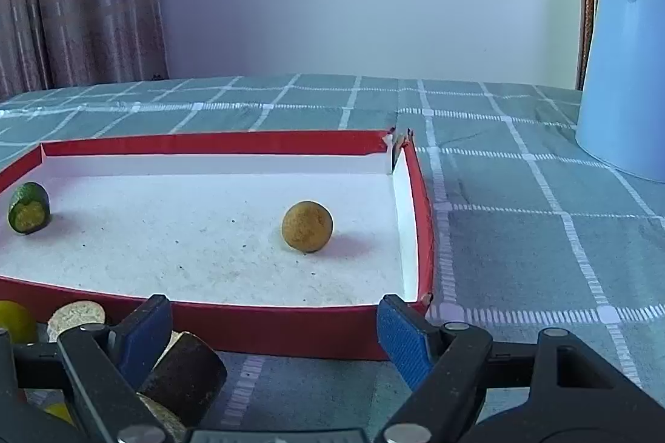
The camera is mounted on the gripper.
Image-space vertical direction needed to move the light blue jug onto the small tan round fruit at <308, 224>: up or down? Down.
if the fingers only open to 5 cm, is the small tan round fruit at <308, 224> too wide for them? No.
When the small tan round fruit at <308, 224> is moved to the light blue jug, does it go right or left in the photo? Right.
